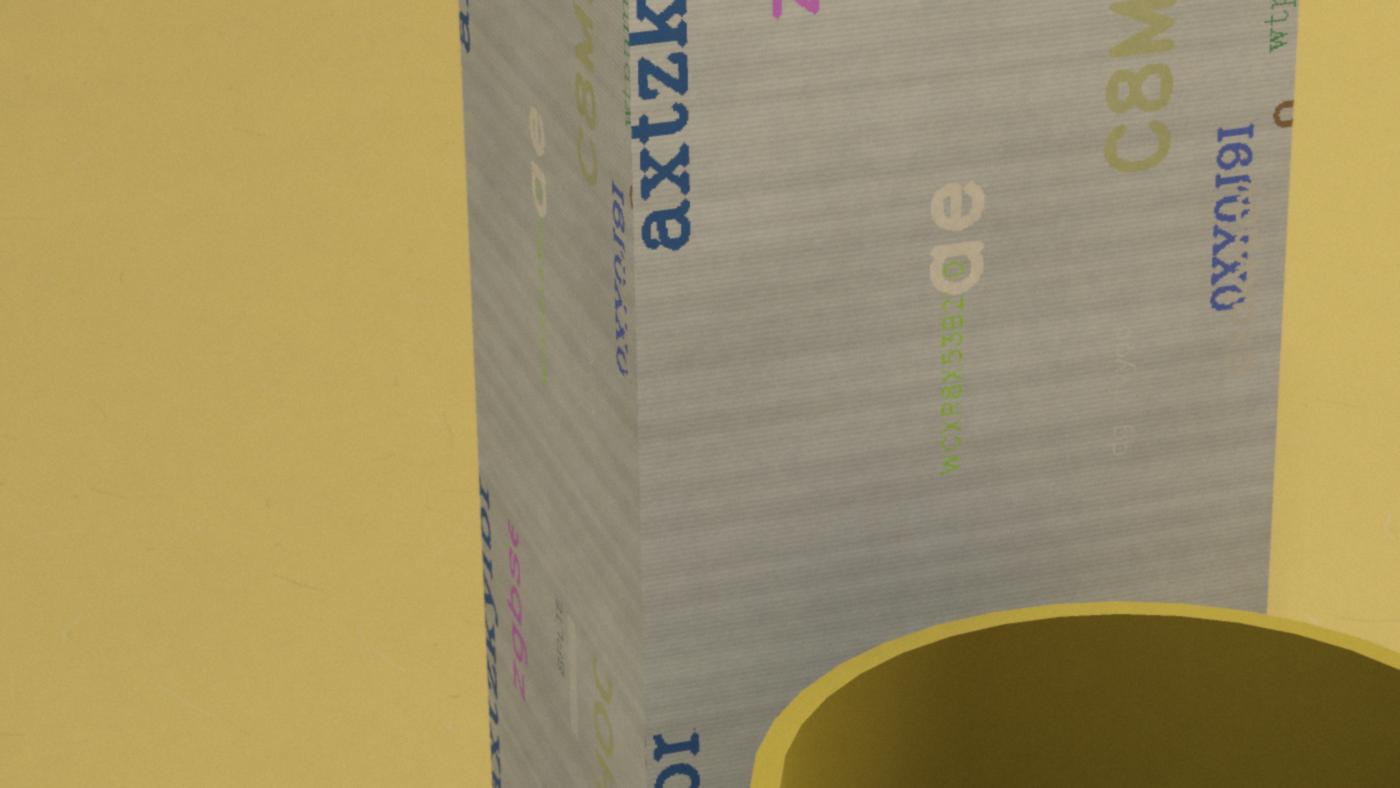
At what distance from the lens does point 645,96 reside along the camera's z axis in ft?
1.290

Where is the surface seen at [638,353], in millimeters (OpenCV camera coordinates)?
(-7, -4, 405)

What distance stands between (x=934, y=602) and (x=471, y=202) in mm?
85

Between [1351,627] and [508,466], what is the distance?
0.687 feet

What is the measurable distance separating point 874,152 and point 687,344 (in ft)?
0.095

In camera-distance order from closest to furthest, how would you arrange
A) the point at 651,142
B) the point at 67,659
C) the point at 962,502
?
1. the point at 651,142
2. the point at 962,502
3. the point at 67,659

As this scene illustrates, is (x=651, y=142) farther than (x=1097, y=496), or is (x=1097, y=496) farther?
(x=1097, y=496)

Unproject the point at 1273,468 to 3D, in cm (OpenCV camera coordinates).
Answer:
(6.7, 0.9, 43.6)

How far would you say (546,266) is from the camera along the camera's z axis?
43.8cm

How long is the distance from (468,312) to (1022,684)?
363mm

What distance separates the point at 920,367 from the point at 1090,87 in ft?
0.119

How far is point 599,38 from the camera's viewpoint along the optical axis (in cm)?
40.1

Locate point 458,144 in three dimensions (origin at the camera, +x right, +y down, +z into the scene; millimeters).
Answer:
(-55, -57, 852)

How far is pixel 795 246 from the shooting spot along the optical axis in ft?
1.330

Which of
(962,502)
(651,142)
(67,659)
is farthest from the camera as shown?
(67,659)

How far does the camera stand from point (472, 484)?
68.6 cm

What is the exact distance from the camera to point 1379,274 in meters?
0.772

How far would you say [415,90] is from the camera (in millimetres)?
886

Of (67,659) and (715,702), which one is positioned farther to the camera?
(67,659)

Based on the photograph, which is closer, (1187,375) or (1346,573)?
(1187,375)

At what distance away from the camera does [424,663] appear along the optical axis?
623 mm

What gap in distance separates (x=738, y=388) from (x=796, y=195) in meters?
0.023

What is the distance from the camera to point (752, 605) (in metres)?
0.421
